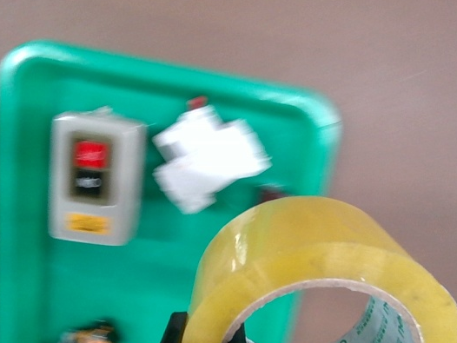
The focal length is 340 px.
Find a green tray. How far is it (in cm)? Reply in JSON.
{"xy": [56, 285], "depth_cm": 32.3}
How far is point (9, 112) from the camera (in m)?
0.253
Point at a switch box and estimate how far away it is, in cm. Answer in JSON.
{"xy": [97, 150], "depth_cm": 24.1}
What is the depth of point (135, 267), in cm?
32.2
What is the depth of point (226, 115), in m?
0.287
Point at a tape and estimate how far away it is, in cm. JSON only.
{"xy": [292, 244], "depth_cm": 11.4}
